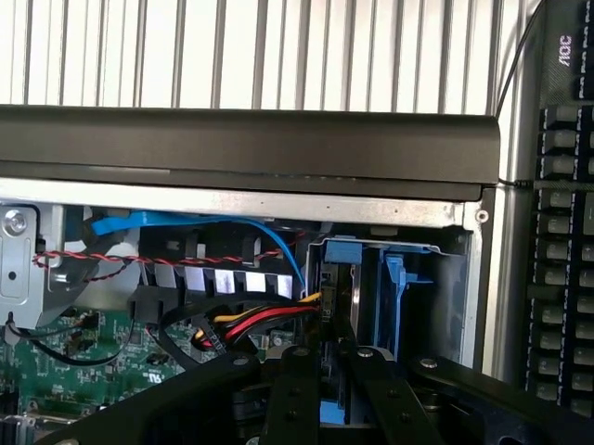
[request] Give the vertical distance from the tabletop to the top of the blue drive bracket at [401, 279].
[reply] roughly 15.1 centimeters
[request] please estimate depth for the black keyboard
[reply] roughly 26.9 centimeters
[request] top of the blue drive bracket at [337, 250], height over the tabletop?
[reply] roughly 16.3 centimeters
